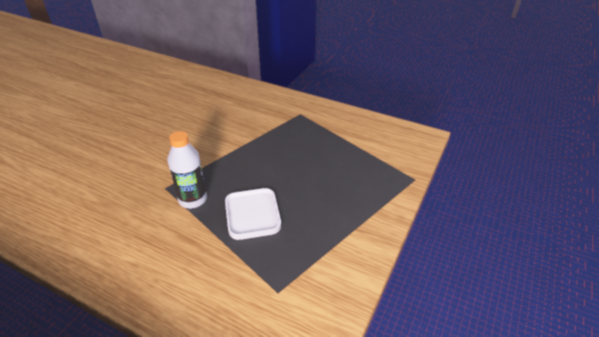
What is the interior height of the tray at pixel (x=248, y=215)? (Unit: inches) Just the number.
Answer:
0.4
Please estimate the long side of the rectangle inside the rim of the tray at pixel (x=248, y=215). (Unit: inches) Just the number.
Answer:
4.0
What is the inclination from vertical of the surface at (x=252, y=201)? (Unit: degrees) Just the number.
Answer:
90
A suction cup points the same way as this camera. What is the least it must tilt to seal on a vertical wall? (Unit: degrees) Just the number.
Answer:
41
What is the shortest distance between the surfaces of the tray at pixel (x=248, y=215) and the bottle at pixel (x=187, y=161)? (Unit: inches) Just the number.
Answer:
1.6
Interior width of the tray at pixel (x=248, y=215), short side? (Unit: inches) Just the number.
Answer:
3.5
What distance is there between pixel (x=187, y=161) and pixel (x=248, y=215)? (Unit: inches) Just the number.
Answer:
5.8
